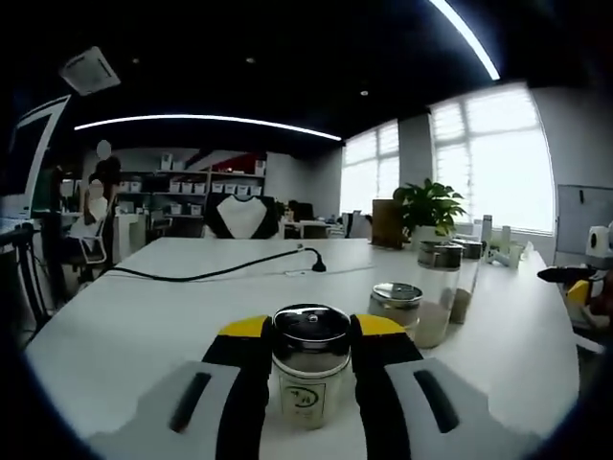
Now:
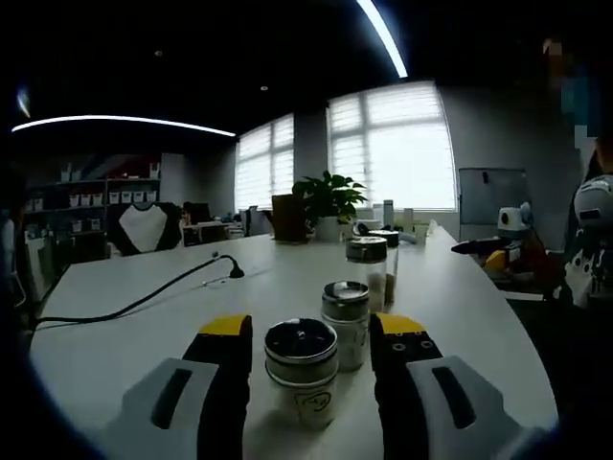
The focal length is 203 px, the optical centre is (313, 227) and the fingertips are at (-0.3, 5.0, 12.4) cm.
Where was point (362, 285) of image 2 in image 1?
[414, 288]
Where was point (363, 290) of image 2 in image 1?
[415, 295]
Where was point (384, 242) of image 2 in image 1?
[459, 249]
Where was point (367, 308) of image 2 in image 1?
[416, 316]
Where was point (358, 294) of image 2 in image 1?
[408, 298]
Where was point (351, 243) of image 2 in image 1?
[423, 246]
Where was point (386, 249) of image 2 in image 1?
[460, 258]
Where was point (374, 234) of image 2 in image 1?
[457, 242]
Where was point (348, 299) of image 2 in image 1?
[395, 301]
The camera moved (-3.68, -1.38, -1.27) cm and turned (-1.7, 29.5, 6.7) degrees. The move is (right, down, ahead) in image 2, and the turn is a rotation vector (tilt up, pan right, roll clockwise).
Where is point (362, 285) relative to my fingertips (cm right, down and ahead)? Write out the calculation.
In image 1: (414, 288)
Lens distortion: too large to triangulate
Depth by eye ≈ 18.4 cm
Right of the camera ≈ 4.7 cm
Down from the camera ≈ 5.5 cm
Offset = (right, down, depth) - fingertips = (4.7, 5.5, 18.4) - (-0.3, 5.0, 12.4) = (5.0, 0.5, 6.0) cm
Would closing now pinch that exact spot? no
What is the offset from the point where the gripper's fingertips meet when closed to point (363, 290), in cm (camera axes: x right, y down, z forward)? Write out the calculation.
In image 1: (415, 295)
Lens distortion: too large to triangulate
Depth by eye ≈ 17.2 cm
Right of the camera ≈ 4.5 cm
Down from the camera ≈ 5.7 cm
Offset = (right, down, depth) - fingertips = (4.5, 5.7, 17.2) - (-0.3, 5.0, 12.4) = (4.8, 0.7, 4.8) cm
Would closing now pinch that exact spot? no
